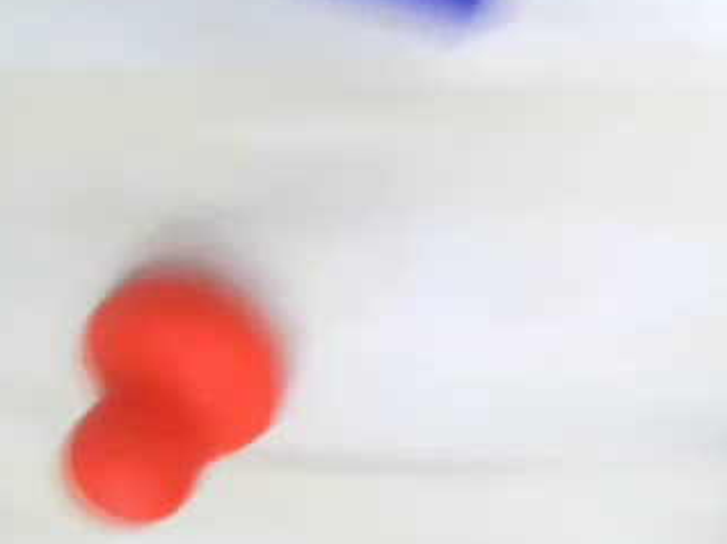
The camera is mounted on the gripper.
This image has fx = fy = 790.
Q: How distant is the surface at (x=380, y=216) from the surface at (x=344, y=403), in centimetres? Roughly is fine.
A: around 6 centimetres
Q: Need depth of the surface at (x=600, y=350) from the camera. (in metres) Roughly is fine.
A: around 0.21 metres
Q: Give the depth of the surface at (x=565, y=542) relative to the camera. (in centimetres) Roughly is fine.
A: around 23 centimetres
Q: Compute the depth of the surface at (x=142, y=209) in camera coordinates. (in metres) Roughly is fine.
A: around 0.24 metres
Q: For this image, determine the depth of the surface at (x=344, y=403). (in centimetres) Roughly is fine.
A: around 24 centimetres
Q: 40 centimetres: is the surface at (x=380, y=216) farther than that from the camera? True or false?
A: false
